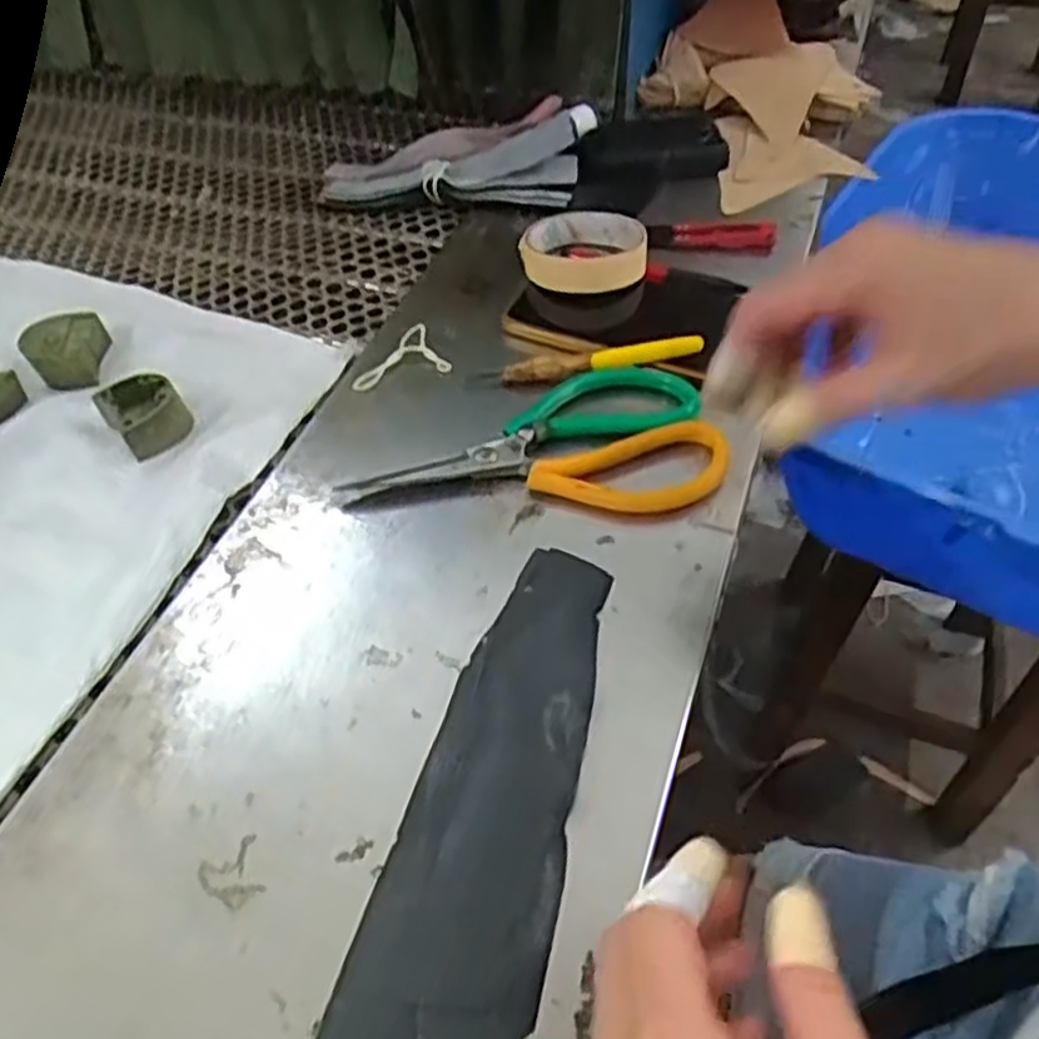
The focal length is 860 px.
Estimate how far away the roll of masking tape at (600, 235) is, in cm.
54.3
